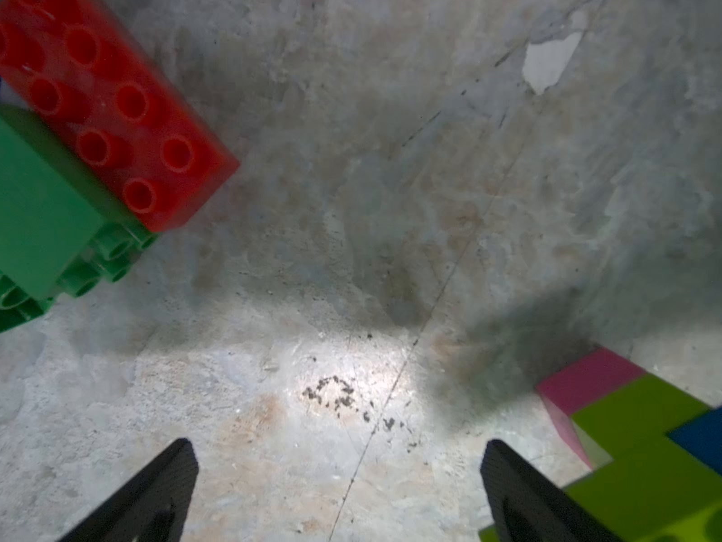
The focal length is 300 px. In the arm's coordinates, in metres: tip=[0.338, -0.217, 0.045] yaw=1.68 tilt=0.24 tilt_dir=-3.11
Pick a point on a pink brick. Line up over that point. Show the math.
Pink brick: pixel (585, 380)
Spot straight below the gripper: (336, 383)
Error right in the image ≈ 0.100 m
Error up in the image ≈ 0.004 m
Image right, in the arm's axes = (cos(yaw), sin(yaw)) = (cos(1.68), sin(1.68)) = (-0.109, 0.994)
Image up, in the arm's axes = (-sin(yaw), cos(yaw)) = (-0.994, -0.109)
Move = error right × image right + error up × image up = 0.100 × (-0.109, 0.994) + 0.004 × (-0.994, -0.109) = (-0.015, 0.099) m
New position = tip + move = (0.338, -0.217) + (-0.015, 0.099) = (0.323, -0.118) m
Length of the move = √((-0.015)² + 0.099²) = 0.100 m
Lined up before the move (within 0.02 m)? 0.100 ≥ 0.02, so no
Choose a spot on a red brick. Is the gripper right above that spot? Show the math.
Red brick: pixel (106, 111)
Spot straight below the gripper: (336, 383)
Error right in the image ≈ -0.064 m
Error up in the image ≈ 0.094 m
Image right, in the arm's axes = (cos(yaw), sin(yaw)) = (cos(1.68), sin(1.68)) = (-0.109, 0.994)
Image up, in the arm's axes = (-sin(yaw), cos(yaw)) = (-0.994, -0.109)
Move = error right × image right + error up × image up = -0.064 × (-0.109, 0.994) + 0.094 × (-0.994, -0.109) = (-0.086, -0.074) m
New position = tip + move = (0.338, -0.217) + (-0.086, -0.074) = (0.252, -0.291) m
Length of the move = √((-0.086)² + (-0.074)²) = 0.113 m
Lined up (within 0.02 m)? 0.113 ≥ 0.02, so no
